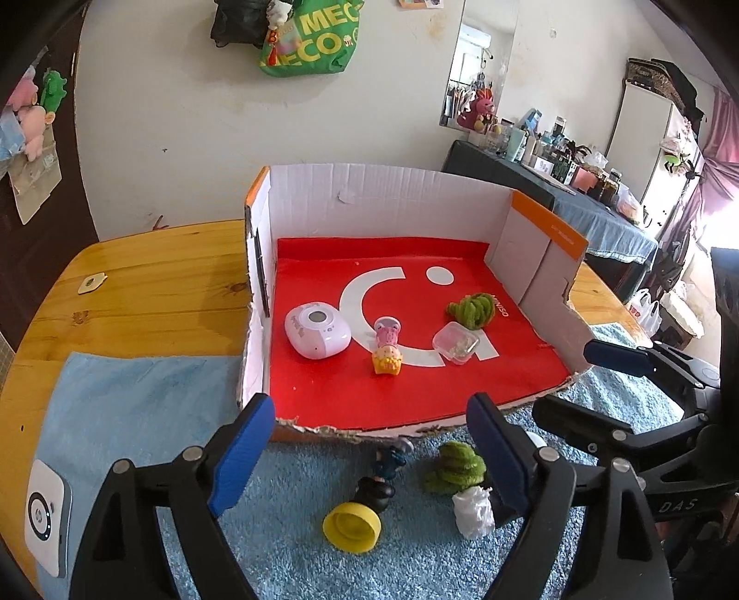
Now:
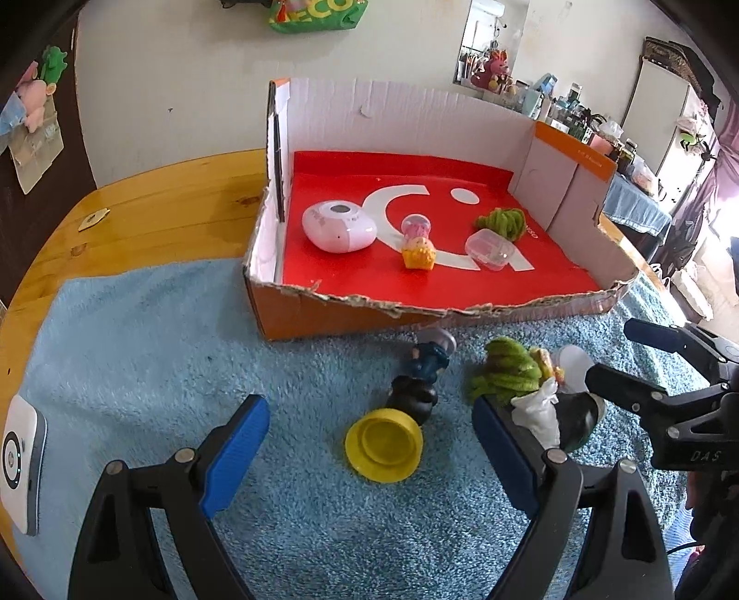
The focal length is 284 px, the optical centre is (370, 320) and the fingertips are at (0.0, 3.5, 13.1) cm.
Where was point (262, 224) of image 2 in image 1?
[249, 350]
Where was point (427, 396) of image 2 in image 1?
[384, 494]
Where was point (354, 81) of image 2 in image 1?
[332, 167]
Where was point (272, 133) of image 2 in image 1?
[253, 250]
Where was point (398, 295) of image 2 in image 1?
[366, 405]
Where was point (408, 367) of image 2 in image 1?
[372, 466]
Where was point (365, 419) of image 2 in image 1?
[336, 511]
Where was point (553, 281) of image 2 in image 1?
[516, 366]
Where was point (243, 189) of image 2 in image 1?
[231, 271]
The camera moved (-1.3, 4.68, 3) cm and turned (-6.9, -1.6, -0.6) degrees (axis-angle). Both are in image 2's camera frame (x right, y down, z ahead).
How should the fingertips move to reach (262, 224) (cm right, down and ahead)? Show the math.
Match in image 1: (249, 350)
Lens distortion: too large to triangulate
Depth: about 13.0 cm
Right of the camera: about -5.4 cm
Down from the camera: about -4.8 cm
From the fingertips = (right, down, depth) - fingertips = (-5.4, -4.8, 13.0) - (0.0, 3.5, 13.1) = (-5.4, -8.3, -0.1) cm
If I closed now, would that point be between the fingertips? no
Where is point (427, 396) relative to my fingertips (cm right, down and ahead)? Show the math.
Match in image 1: (384, 494)
Lens distortion: too large to triangulate
Depth: about 11.2 cm
Right of the camera = (x - centre x) * depth / focal length = (427 - 370) * 11.2 / 284 = 2.2 cm
Down from the camera = (y - centre y) * depth / focal length = (396 - 320) * 11.2 / 284 = 3.0 cm
From the fingertips = (right, down, depth) - fingertips = (2.2, 3.0, 11.2) - (0.0, 3.5, 13.1) = (2.2, -0.5, -1.9) cm
If I closed now, would that point be between the fingertips? maybe
